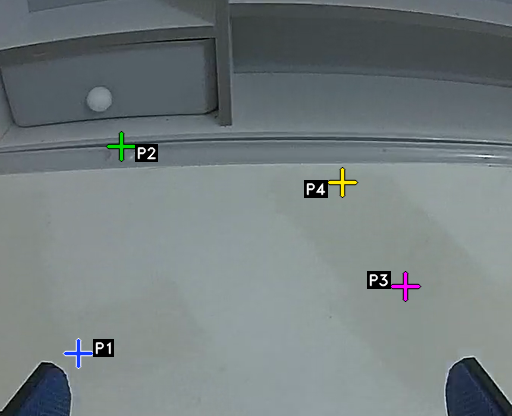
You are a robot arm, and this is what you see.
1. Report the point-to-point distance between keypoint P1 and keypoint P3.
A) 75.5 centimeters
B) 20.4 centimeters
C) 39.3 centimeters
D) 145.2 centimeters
B
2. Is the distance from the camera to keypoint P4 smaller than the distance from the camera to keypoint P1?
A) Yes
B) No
B
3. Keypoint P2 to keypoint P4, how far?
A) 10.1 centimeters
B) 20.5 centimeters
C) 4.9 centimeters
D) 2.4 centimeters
B
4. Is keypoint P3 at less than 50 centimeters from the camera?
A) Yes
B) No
A
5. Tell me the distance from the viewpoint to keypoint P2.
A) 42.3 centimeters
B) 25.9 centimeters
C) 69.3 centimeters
A
